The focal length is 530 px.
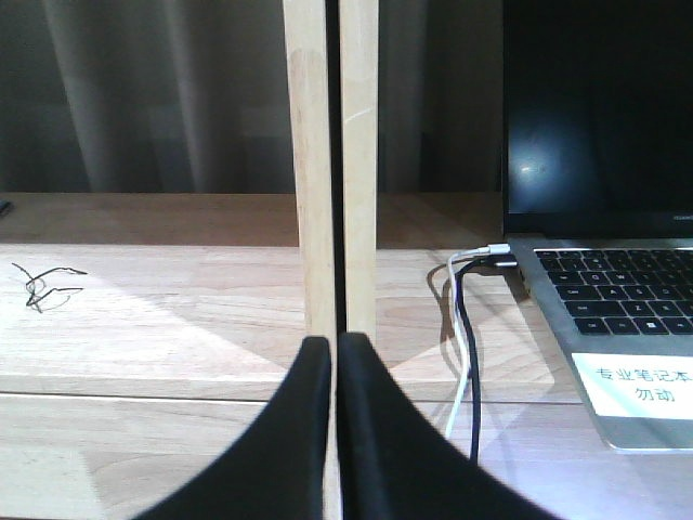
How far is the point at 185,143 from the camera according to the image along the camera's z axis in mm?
673

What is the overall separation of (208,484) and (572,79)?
1.565ft

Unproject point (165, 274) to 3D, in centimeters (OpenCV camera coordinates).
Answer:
(-14.3, 3.2, 45.3)

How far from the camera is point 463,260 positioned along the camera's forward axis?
1.496ft

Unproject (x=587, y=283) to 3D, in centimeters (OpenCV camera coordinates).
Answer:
(18.9, 3.5, 40.2)

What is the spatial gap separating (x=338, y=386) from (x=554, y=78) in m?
0.435

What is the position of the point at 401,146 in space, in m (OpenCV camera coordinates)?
(0.080, -0.107, 0.639)

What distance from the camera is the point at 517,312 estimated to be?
1.294ft

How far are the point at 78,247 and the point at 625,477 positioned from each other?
48.0 centimetres

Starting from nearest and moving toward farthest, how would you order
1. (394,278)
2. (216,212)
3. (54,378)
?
1. (54,378)
2. (394,278)
3. (216,212)

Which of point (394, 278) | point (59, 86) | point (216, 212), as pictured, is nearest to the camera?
point (394, 278)

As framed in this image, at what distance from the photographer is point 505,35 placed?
0.460 meters

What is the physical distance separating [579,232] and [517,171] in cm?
7.6

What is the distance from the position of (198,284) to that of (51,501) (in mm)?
192

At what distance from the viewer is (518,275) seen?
43.7cm

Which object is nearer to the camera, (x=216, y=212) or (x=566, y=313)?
(x=566, y=313)

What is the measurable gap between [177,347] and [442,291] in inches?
7.95

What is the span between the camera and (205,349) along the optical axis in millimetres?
365

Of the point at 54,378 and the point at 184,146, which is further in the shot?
the point at 184,146

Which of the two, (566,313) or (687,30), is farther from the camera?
(687,30)

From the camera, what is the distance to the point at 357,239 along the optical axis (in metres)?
0.293

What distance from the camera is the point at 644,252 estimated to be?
0.435 metres

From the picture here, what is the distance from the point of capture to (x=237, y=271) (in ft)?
1.490
